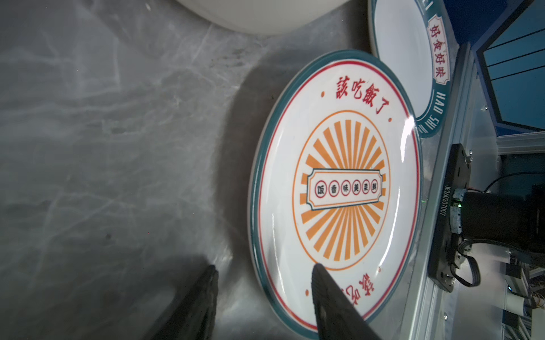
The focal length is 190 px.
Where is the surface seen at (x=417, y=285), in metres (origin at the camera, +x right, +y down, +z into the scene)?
(0.182, 0.133, 0.228)

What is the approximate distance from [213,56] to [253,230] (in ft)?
0.288

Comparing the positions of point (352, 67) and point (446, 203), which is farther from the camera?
point (446, 203)

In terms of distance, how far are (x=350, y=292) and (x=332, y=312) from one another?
0.299 ft

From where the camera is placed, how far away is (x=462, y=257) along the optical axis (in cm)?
26.4

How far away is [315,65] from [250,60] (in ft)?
0.127

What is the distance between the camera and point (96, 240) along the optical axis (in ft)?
0.244

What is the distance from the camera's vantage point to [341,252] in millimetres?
142

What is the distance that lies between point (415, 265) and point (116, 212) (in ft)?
0.990

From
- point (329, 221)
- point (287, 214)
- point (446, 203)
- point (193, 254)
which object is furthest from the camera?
point (446, 203)

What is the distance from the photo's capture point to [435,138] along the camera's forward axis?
26.5 centimetres

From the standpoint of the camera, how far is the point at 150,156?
84 mm

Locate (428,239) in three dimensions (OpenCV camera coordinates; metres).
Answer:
(0.215, 0.089, 0.251)

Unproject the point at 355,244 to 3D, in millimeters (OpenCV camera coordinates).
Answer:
(71, 58, 151)

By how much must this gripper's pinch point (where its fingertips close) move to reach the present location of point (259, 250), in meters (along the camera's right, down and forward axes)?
(-0.002, -0.010, 0.006)

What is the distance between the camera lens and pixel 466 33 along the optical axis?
1.155ft

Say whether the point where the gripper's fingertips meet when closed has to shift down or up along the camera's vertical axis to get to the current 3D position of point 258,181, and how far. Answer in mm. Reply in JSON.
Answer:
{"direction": "up", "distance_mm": 44}

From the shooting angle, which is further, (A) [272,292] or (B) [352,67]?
(B) [352,67]

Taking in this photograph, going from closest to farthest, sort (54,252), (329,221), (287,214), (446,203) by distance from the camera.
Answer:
(54,252) → (287,214) → (329,221) → (446,203)

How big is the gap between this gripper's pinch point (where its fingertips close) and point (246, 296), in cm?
2.5

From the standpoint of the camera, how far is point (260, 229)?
0.101m

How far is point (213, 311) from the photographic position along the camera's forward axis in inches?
2.82

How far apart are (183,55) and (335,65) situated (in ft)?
0.298

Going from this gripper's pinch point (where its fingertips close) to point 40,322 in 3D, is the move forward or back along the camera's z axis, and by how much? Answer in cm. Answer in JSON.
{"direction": "back", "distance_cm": 2.8}

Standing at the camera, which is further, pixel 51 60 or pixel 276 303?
pixel 276 303

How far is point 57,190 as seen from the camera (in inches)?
2.72

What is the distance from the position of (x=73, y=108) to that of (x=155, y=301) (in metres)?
0.081
